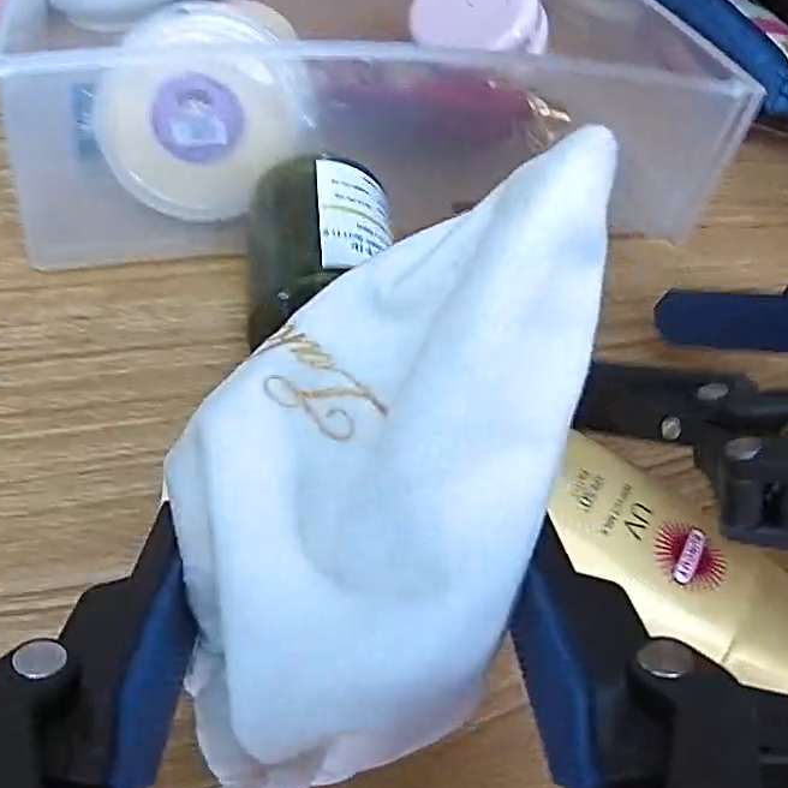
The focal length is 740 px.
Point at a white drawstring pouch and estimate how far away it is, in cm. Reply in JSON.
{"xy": [358, 489], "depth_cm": 9.6}
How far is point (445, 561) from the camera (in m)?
0.092
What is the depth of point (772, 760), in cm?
6.0
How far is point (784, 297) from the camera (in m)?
0.197
